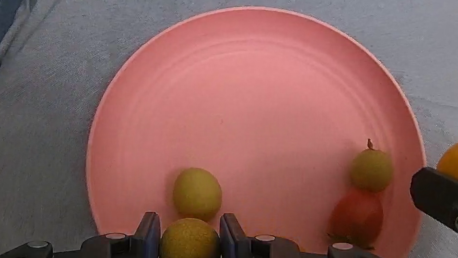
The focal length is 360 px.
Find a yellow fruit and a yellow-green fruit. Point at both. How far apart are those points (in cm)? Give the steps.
Yellow fruit: at (196, 194), depth ≈ 18.7 cm
Yellow-green fruit: at (189, 250), depth ≈ 12.5 cm
Difference in the image plane ≈ 1.1 cm
Depth difference = 18.7 - 12.5 = 6.2 cm
Distance = sqrt(difference in the image plane^2 + depth difference^2) = sqrt(1.1^2 + 6.2^2) = 6.3 cm
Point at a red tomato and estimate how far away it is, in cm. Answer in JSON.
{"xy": [356, 216], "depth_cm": 17.7}
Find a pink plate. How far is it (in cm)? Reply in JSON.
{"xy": [249, 82], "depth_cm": 22.4}
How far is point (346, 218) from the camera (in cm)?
17.8
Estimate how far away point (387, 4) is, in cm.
25.8
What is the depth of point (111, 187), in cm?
19.6
